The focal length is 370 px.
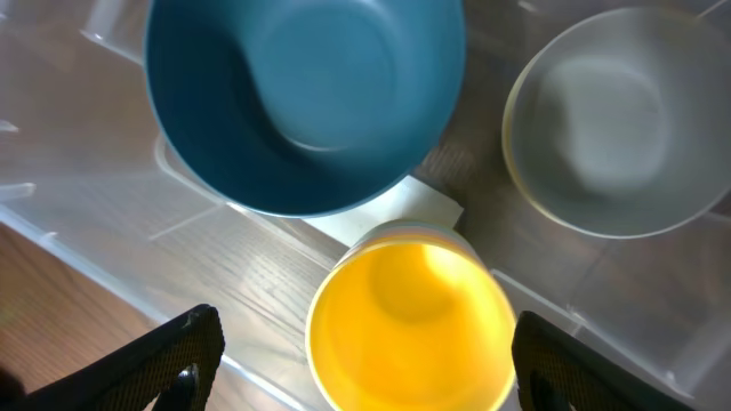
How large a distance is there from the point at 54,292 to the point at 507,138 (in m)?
0.406

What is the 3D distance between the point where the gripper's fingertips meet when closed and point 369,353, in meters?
0.069

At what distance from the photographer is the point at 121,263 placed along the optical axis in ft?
1.065

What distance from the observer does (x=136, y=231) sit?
320 mm

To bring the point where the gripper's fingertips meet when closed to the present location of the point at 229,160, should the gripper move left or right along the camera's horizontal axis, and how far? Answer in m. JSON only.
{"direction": "left", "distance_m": 0.081}

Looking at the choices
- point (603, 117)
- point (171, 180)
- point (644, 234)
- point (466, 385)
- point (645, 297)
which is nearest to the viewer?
point (466, 385)

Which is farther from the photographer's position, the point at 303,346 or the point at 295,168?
the point at 303,346

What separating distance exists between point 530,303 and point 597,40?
0.599ft

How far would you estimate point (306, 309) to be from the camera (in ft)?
0.999

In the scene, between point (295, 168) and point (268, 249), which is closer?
point (295, 168)

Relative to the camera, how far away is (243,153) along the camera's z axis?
0.782 feet

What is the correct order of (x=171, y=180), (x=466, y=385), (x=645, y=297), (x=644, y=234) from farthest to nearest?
1. (x=171, y=180)
2. (x=645, y=297)
3. (x=644, y=234)
4. (x=466, y=385)

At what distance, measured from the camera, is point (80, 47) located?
0.310m

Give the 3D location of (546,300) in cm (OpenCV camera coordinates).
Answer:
(13.9, 7.3, 27.8)

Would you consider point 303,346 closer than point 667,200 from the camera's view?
No

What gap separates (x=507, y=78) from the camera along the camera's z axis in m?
0.265

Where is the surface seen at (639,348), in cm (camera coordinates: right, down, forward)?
(20.5, 10.8, 27.2)

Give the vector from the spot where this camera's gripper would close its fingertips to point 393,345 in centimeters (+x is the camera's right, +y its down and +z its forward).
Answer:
(1.4, 2.7, 6.8)

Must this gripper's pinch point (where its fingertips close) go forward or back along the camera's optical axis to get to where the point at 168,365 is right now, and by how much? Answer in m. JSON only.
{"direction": "back", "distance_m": 0.021}

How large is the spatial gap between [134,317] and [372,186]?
26.9 cm

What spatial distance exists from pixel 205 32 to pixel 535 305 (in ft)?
0.963

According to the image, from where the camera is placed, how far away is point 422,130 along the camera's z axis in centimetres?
20.9

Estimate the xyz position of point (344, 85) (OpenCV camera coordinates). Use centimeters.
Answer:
(-1.2, -7.9, 24.7)

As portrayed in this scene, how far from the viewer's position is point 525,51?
0.859ft

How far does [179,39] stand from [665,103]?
0.948 feet

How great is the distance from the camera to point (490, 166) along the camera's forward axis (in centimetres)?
27.3

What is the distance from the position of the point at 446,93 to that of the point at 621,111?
0.131 metres
